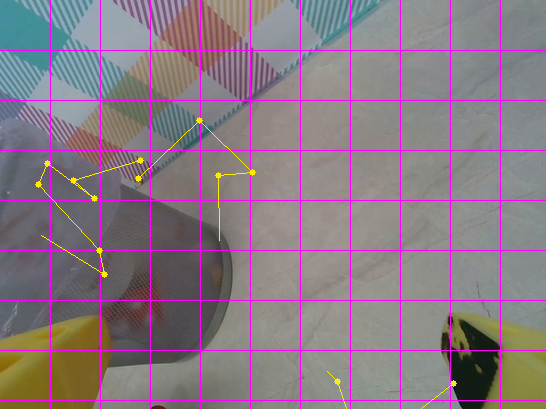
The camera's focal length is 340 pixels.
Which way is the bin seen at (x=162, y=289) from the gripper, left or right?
That's left.
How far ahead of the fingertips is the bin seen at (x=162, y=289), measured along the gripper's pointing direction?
I'd say 23.5 cm.
